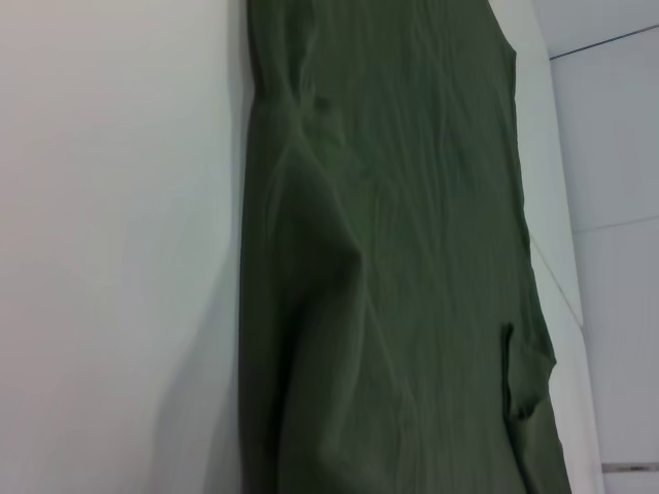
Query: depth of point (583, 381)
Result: Around 88.8cm
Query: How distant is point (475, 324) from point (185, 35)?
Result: Around 30.5cm
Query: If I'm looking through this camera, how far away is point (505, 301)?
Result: Around 53.7cm
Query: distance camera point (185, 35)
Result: Around 21.3cm
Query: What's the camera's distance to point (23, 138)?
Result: Around 14.9cm
